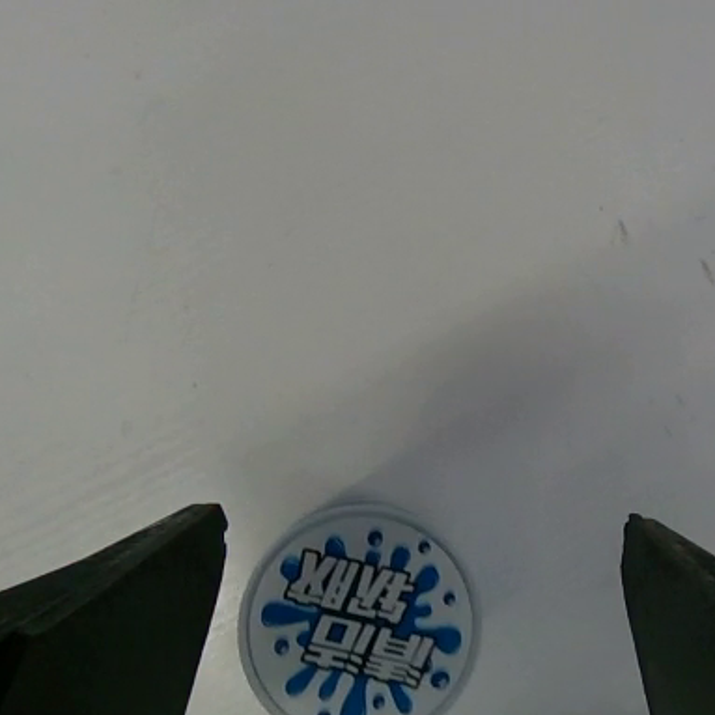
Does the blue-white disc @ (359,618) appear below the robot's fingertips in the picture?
yes
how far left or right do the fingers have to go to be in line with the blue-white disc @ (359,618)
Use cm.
1.7 to the left
